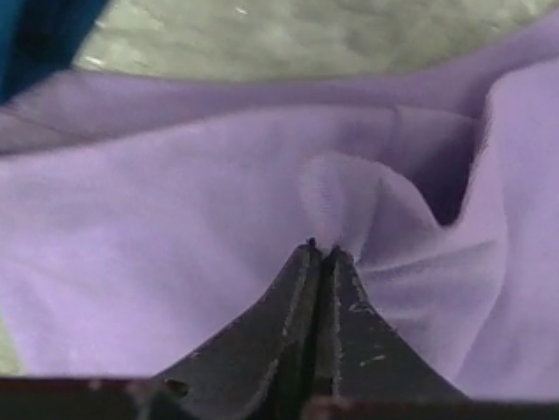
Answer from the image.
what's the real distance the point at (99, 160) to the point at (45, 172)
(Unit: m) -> 0.011 metres
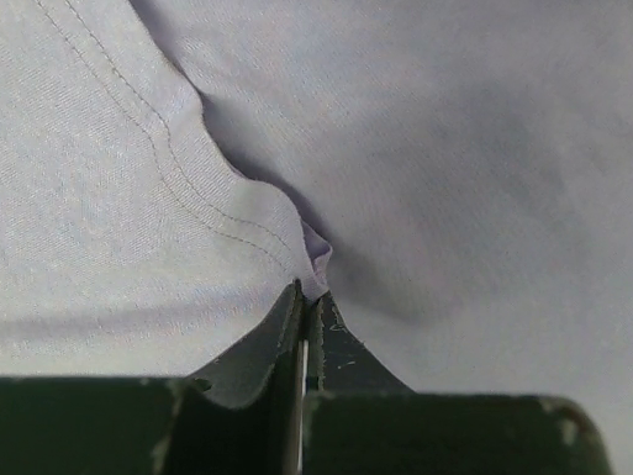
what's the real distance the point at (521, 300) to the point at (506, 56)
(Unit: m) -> 0.079 metres
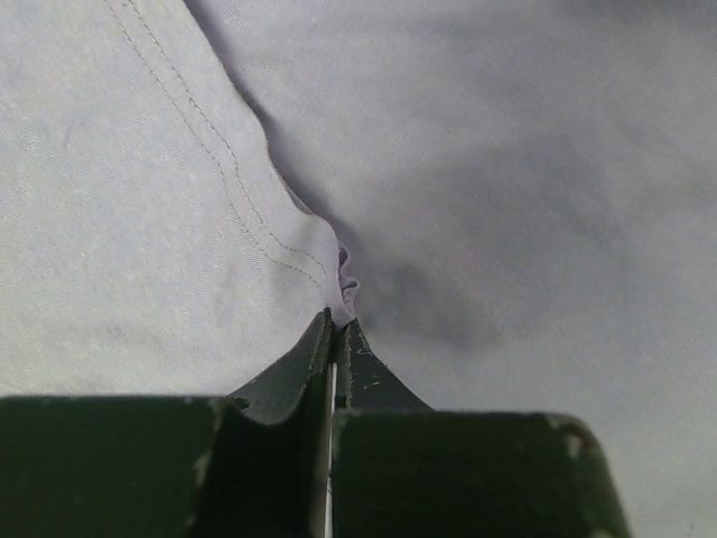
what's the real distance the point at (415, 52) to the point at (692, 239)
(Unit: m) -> 0.110 metres
